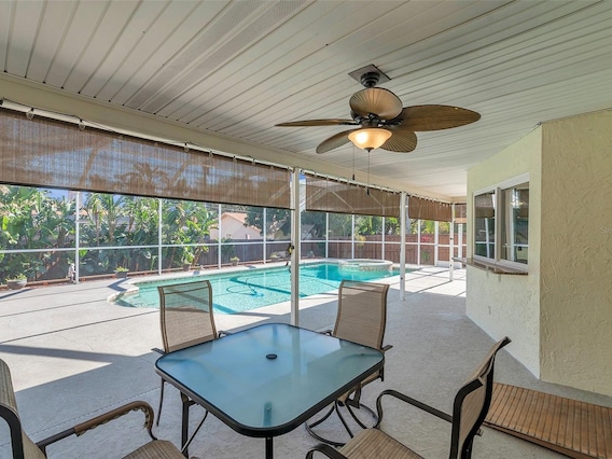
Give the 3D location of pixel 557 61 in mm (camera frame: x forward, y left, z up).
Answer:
(1979, -1560, 1041)

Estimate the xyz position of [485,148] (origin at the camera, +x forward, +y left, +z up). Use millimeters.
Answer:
(3959, -2245, 1020)

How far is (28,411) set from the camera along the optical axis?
7.89 feet

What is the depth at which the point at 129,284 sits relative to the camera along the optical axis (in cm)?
832

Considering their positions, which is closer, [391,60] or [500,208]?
[391,60]

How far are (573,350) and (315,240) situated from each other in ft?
39.1

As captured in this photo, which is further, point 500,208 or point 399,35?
point 500,208

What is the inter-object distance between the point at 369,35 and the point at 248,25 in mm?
642

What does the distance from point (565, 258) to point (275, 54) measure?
3214 millimetres

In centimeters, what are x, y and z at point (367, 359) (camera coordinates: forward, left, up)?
(203, -40, -85)

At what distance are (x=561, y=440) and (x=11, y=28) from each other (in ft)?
13.7

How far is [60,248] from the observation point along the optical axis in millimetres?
8269

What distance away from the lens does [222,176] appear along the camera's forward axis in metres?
3.38

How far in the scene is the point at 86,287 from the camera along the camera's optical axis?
7818 mm

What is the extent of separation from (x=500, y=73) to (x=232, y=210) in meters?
14.3

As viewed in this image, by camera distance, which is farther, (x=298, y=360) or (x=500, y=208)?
(x=500, y=208)

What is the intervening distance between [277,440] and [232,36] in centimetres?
260

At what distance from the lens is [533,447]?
218cm

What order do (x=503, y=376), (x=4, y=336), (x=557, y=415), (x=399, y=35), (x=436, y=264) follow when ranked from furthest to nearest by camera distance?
(x=436, y=264)
(x=4, y=336)
(x=503, y=376)
(x=557, y=415)
(x=399, y=35)

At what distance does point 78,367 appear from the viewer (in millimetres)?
3182

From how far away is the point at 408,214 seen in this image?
25.4 feet

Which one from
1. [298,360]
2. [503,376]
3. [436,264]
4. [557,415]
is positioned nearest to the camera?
[298,360]

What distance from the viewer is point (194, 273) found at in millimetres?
10827
